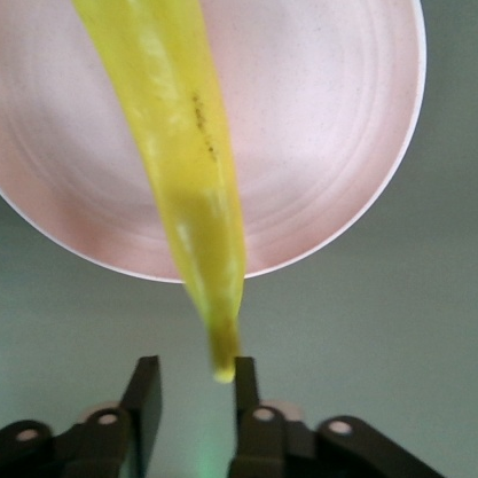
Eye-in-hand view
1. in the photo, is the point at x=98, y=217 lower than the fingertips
no
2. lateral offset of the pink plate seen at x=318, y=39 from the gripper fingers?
right 50 mm
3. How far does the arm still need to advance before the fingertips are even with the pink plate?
37 mm
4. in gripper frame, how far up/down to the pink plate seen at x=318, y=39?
up 132 mm
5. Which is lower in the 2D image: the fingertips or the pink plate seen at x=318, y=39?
the fingertips
